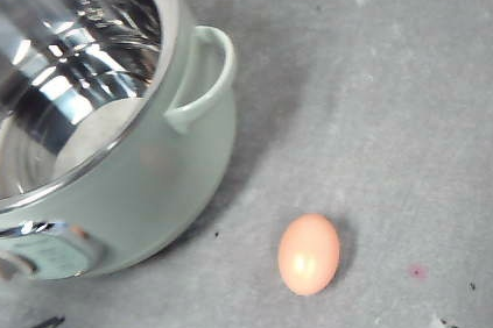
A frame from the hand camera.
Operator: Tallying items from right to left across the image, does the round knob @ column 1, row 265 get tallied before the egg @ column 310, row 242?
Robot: no
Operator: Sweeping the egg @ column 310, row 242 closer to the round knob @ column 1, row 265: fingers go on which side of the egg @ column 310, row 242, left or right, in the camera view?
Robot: right
